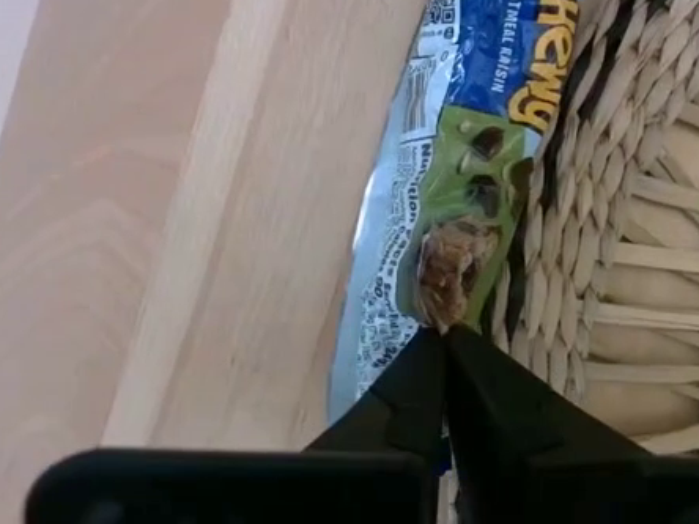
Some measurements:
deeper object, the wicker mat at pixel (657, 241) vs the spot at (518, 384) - The wicker mat at pixel (657, 241).
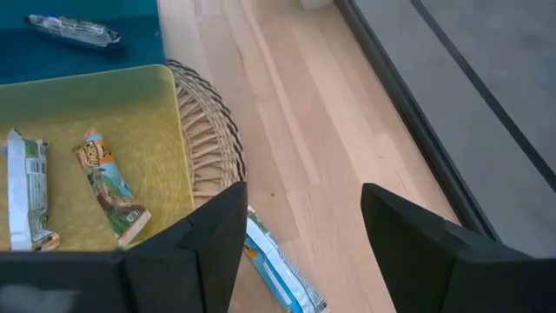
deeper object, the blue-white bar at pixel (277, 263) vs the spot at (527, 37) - The spot at (527, 37).
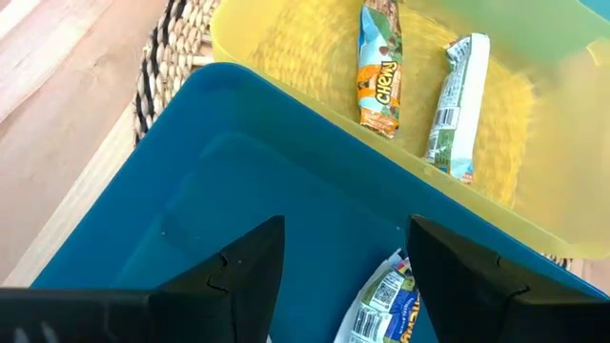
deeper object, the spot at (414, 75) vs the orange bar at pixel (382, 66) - The spot at (414, 75).
